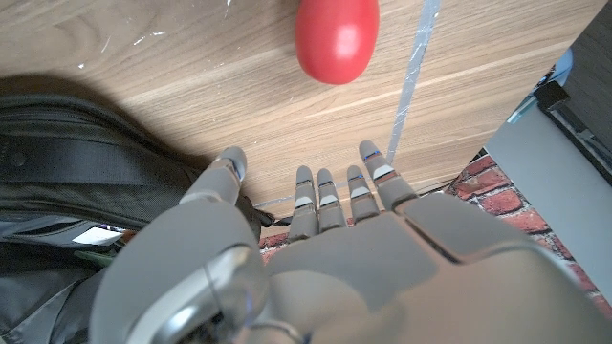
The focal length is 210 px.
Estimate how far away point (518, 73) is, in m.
0.31
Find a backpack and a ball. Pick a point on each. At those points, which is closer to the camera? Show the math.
Backpack: at (87, 172), depth ≈ 21.2 cm
Ball: at (335, 39), depth ≈ 16.3 cm
Comparison: 16.3 < 21.2
Closer: ball
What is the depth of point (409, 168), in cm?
50.7
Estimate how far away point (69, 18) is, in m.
0.19
